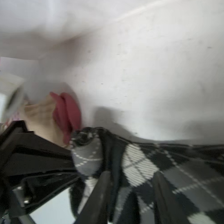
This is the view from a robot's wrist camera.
**Question:** How far left or right of the fingertips is the argyle sock at x=207, y=170?
**Answer:** right by 5.2 cm

**Question:** How much distance separates the camera from the argyle sock at x=207, y=170?
**Answer:** 10.0 cm

